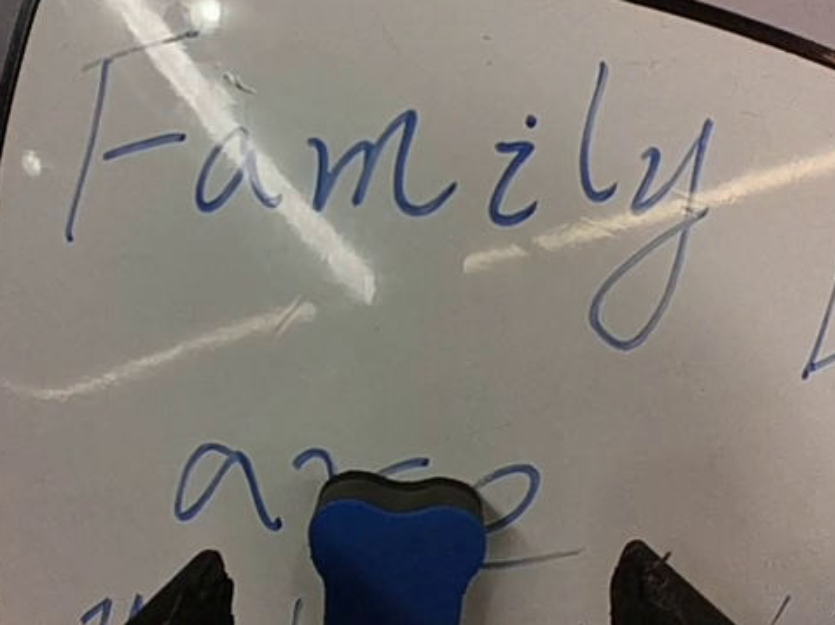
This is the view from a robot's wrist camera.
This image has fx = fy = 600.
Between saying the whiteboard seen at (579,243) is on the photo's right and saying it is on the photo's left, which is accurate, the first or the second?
the first
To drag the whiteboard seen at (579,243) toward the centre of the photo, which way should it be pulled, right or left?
left
